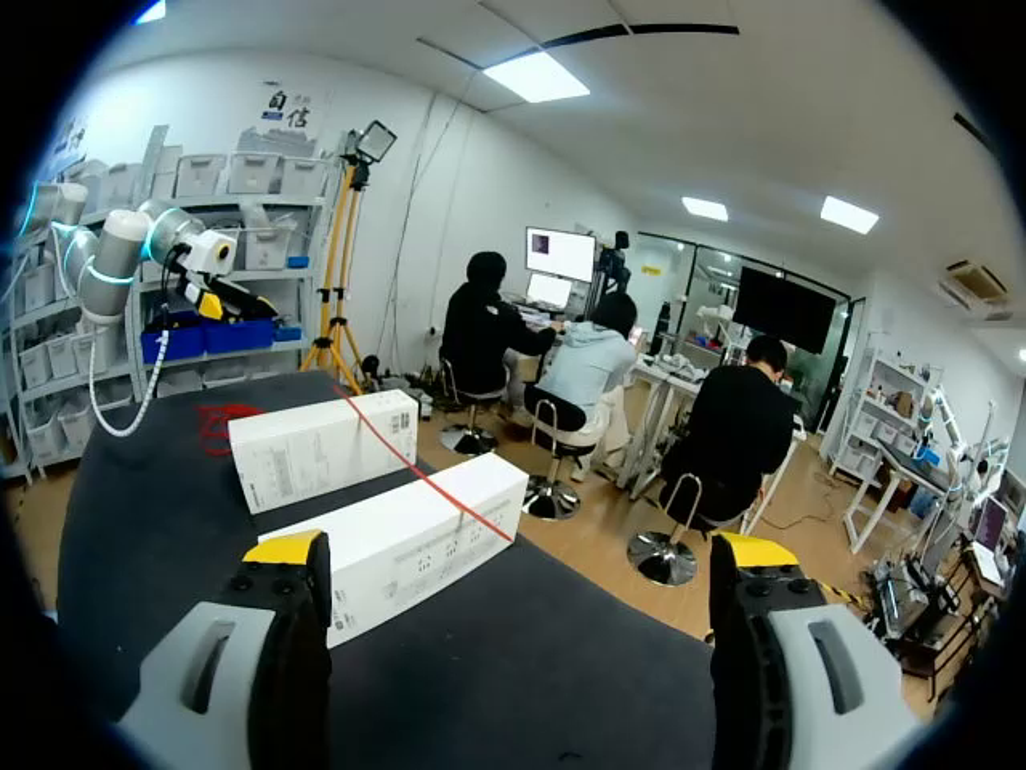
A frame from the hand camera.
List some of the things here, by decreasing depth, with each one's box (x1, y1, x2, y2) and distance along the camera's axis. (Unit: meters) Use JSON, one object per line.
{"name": "computer monitor", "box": [527, 273, 572, 310], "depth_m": 2.550}
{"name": "computer monitor", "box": [526, 228, 595, 282], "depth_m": 2.341}
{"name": "black stool", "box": [439, 358, 505, 456], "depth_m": 2.126}
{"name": "yellow tripod", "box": [301, 160, 369, 395], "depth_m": 1.765}
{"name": "black television", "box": [733, 266, 837, 355], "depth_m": 1.403}
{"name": "black stool", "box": [523, 385, 596, 521], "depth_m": 1.379}
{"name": "white storage bin", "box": [281, 157, 329, 197], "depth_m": 1.270}
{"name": "white cardboard box", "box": [229, 391, 417, 515], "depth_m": 0.343}
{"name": "white cardboard box", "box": [260, 454, 529, 648], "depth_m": 0.238}

